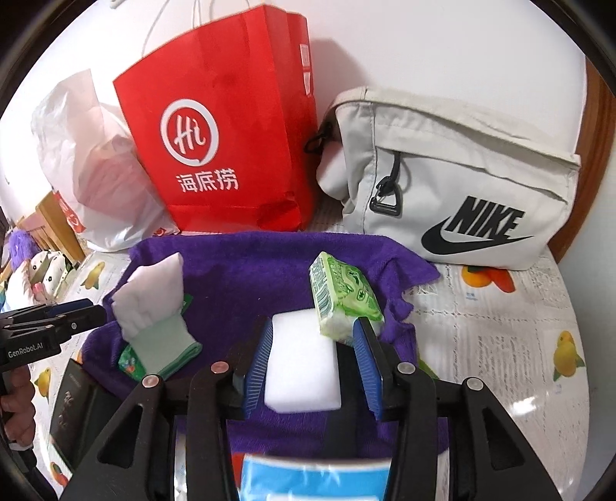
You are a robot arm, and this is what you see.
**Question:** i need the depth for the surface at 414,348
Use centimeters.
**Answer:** 16.8 cm.

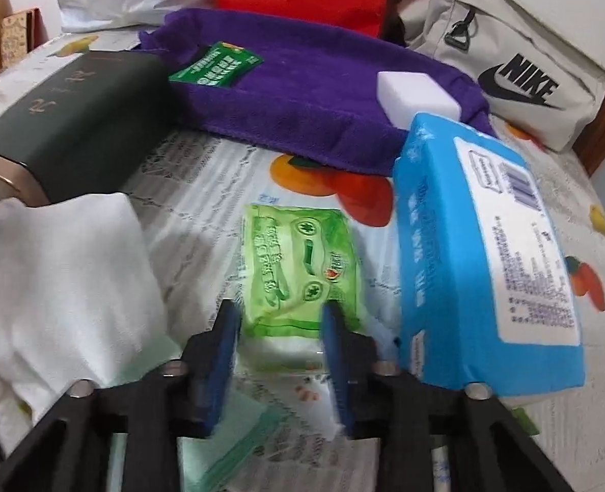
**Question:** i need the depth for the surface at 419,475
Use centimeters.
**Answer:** 4.5 cm.

